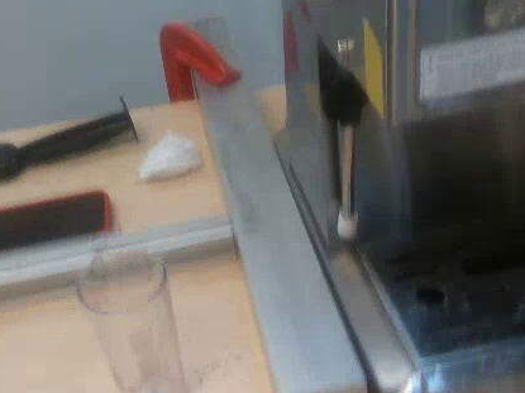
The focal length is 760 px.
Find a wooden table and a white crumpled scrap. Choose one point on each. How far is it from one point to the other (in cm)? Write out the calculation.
Wooden table: at (34, 360), depth ≈ 55.6 cm
White crumpled scrap: at (170, 157), depth ≈ 72.2 cm
Difference in the image plane ≈ 17.3 cm
Depth difference = 72.2 - 55.6 = 16.6 cm
Straight-line distance = sqrt(difference in the image plane^2 + depth difference^2) = sqrt(17.3^2 + 16.6^2) = 24.0 cm
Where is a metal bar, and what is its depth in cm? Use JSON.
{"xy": [270, 247], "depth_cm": 55.2}
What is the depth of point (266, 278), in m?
0.53
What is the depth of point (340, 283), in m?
0.51
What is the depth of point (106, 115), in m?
0.79
